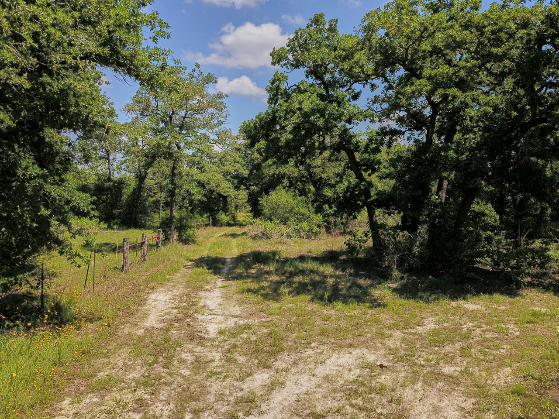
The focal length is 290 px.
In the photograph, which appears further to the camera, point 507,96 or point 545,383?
point 507,96

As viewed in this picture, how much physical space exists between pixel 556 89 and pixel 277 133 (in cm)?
915

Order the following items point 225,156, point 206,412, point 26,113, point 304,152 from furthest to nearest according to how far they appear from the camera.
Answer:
point 225,156, point 304,152, point 26,113, point 206,412

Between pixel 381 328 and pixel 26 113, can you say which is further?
pixel 381 328

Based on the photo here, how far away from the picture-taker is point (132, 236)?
24.0m

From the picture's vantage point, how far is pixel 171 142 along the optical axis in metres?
16.8

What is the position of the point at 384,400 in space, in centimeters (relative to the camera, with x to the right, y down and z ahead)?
(154, 278, 427)

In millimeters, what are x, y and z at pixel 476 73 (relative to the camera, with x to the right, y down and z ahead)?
(6701, -4608, 9969)

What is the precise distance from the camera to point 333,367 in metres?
5.21

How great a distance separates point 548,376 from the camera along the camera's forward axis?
182 inches

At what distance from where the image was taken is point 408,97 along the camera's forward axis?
995cm

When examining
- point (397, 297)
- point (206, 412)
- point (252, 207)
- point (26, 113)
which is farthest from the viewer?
point (252, 207)

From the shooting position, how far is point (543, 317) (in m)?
7.22

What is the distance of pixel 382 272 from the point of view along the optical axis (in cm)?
1220

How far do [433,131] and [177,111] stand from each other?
46.0 ft

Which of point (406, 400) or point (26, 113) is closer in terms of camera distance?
point (406, 400)

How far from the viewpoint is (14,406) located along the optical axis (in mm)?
3777

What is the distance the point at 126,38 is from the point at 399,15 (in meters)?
9.46

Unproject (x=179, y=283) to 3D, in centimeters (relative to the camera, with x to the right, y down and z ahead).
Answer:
(-372, 275, 1088)

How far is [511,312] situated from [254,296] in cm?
713

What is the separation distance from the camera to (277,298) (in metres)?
9.24

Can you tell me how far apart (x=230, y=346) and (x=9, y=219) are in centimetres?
489

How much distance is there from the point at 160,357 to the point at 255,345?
6.04 ft
